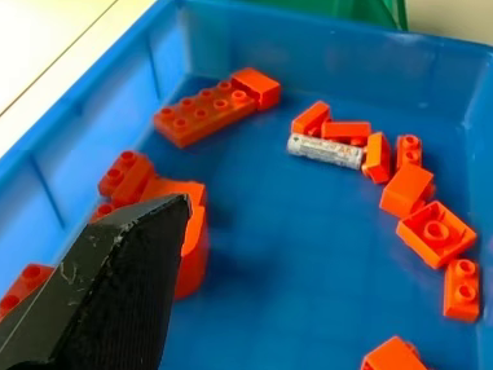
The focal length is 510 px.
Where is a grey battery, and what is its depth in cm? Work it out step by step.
Location: (312, 148)
Edges: (287, 142), (362, 159)
Size in pixels = sqrt((362 - 287)^2 + (159 - 142)^2) = 77 px
Physical size ≈ 4.5 cm
Distance from the camera = focal length * physical size / size in pixels = 510 * 4.5 / 77 = 29.8 cm
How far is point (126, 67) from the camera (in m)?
0.28
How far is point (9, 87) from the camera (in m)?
0.34
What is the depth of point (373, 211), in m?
0.28
